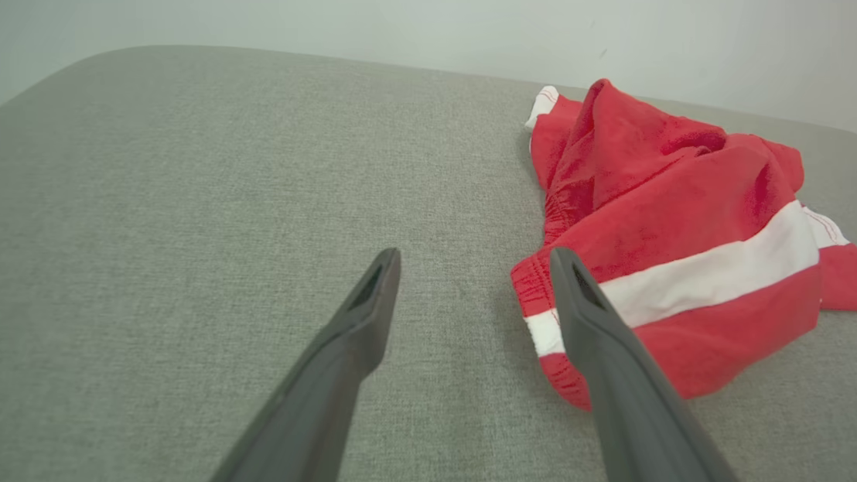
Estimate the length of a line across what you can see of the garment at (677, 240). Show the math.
Actual size ≈ 15.5 cm
Edge pixels: (605, 80), (737, 373)
Size in the image = √((737 - 605)² + (373 - 80)²) = 321 px
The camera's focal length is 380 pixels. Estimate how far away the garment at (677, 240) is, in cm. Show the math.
Depth = focal length · actual size / size in the image = 380 · 15.5 / 321 = 18.3 cm
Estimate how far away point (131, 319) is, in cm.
15.4
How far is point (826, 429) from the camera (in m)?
0.17
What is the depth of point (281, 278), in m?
0.18
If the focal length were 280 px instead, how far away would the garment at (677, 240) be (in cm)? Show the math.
Depth = focal length · actual size / size in the image = 280 · 15.5 / 321 = 13.5 cm
